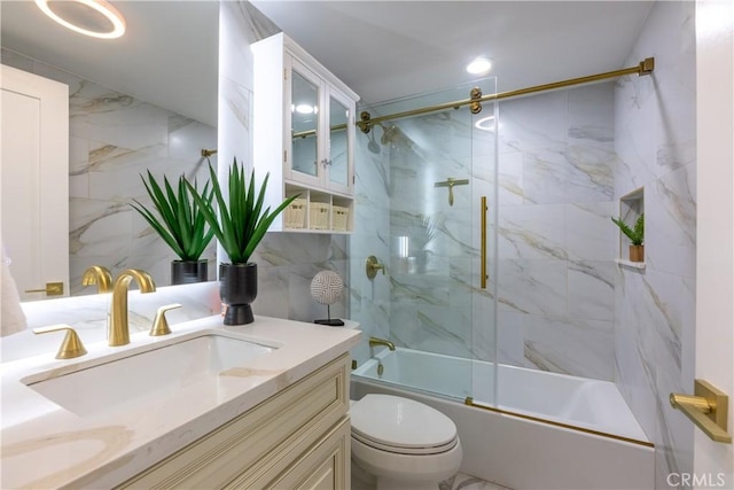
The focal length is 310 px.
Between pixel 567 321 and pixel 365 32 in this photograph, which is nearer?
pixel 365 32

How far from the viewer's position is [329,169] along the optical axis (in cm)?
159

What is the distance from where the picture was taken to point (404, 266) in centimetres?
230

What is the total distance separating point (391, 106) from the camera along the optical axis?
7.20 feet

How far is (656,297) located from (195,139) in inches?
81.1

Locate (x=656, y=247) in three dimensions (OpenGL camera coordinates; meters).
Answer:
(1.31, -0.01, -1.41)

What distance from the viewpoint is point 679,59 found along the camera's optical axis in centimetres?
122

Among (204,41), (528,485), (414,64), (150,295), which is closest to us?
(150,295)

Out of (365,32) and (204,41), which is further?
(365,32)

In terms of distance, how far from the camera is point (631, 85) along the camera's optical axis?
70.2 inches

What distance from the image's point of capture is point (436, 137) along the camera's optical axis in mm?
2135

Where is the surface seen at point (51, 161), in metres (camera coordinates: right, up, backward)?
(-0.83, 0.22, -0.82)

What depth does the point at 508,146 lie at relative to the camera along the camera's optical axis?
2.43m

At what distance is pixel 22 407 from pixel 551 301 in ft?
8.60

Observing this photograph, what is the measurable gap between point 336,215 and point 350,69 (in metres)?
1.00

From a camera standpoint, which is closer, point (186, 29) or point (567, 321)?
point (186, 29)

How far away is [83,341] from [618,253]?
8.96 ft

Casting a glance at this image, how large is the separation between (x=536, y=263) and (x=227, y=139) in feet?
7.21

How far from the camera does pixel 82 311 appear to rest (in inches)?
34.8

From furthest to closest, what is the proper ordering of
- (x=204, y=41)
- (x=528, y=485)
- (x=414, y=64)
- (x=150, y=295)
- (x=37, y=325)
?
(x=414, y=64) > (x=528, y=485) > (x=204, y=41) > (x=150, y=295) > (x=37, y=325)

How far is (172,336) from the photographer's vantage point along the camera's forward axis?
967 mm

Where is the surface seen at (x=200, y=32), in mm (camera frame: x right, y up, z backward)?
(-670, 852, -1255)

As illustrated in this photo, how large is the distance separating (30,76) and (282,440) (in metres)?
1.11
